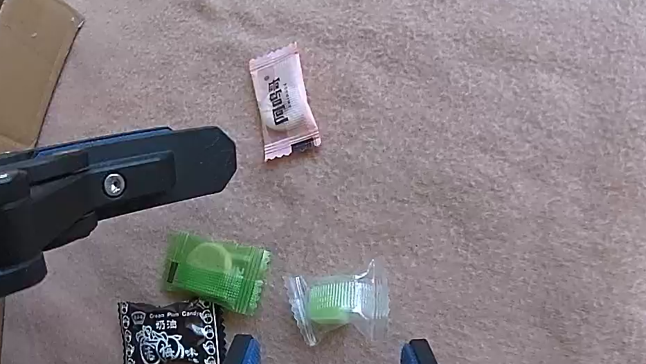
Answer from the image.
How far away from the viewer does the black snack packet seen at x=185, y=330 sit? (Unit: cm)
15.5 cm
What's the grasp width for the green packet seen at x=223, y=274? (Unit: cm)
2.2 cm
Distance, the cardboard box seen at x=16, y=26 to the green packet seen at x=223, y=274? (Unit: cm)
19.8 cm
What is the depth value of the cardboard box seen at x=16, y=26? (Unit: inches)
6.9 in
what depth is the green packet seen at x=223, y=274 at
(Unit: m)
0.154 m
